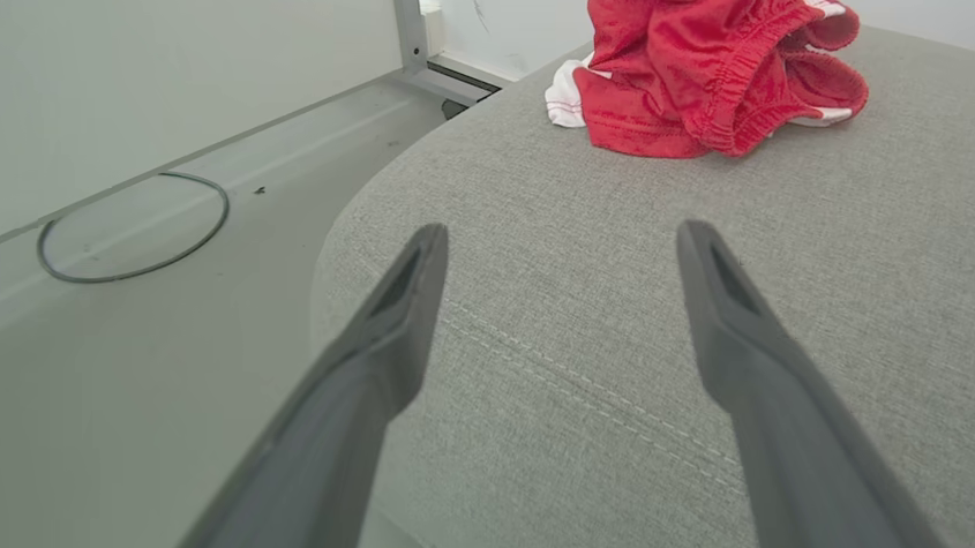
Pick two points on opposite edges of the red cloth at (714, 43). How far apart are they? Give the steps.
True size ~ 15.6 cm
Endpoints: (579, 91), (834, 1)
Size in the image = sqrt((834 - 579)**2 + (91 - 1)**2) = 270 px
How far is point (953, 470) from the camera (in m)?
0.194
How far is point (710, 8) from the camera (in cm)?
28.1
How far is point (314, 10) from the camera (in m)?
0.854
